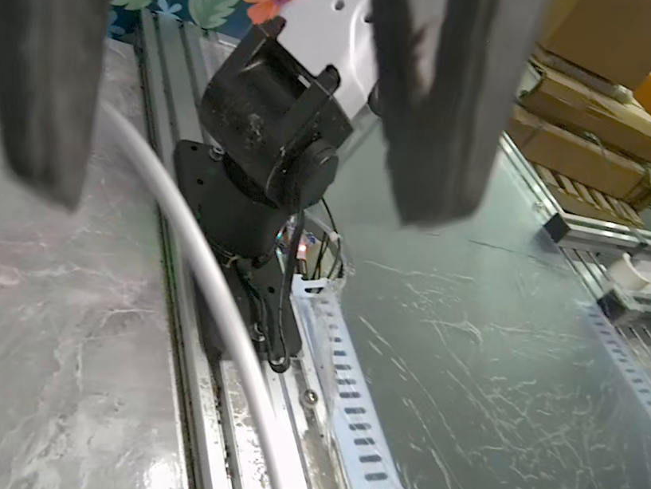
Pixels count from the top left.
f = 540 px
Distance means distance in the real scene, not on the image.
The estimated distance from point <175, 430> to point <141, 277> is 0.107 m.
Straight-line distance, point <617, 408> to point <169, 421>: 0.450 m.
The real-world distance between point <642, 293> and point <157, 408> is approximately 0.656 m.
Between point <617, 408> and point <175, 430>, the object deeper in the scene is point <617, 408>.
The camera is separated from point <141, 277> by 0.366 m.
From the viewpoint of this photo, point <209, 358> is 0.344 m away.
